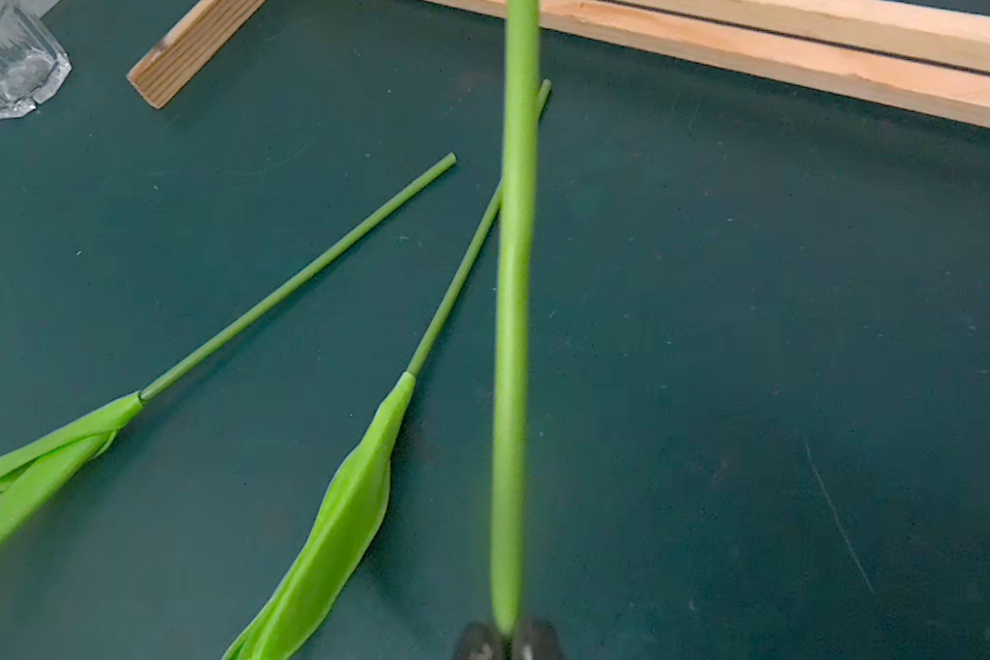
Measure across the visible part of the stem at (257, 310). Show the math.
Physical size ≈ 18.3 cm
Edge pixels: (140, 400), (455, 158)
Size in the image = √((455 - 140)² + (400 - 158)²) = 397 px
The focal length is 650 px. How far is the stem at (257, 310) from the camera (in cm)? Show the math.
Distance from the camera = focal length × physical size / size in the image = 650 × 18.3 / 397 = 30.0 cm
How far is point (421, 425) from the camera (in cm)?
26.0
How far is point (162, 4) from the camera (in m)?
0.50
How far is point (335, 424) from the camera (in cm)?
27.0
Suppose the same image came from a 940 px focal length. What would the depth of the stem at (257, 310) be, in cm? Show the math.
Distance from the camera = focal length × physical size / size in the image = 940 × 18.3 / 397 = 43.3 cm
